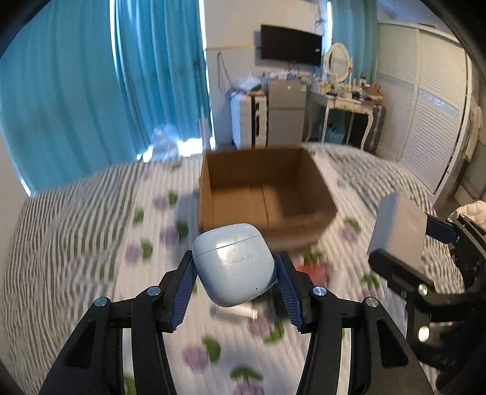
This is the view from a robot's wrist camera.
i need the depth for the small fridge at (x=285, y=112)
Measure in mm. Digits only.
Answer:
1623
I'm wondering how far the dressing table at (x=349, y=103) is from the pale blue earbud case at (x=234, y=267). Measure in mm. Digits only.
Answer:
2171
Would the pale blue earbud case at (x=234, y=267) go between two walls 110 millimetres apart? Answer yes or no.
Answer:
yes
How far apart, point to point, are the quilted bedspread at (x=91, y=243) and the open cardboard box at (x=264, y=194), in mm? Digits only.
Answer:
406
Find the distance between the dressing table at (x=349, y=103) and the camera. Measure in mm. Digits only.
Answer:
1489
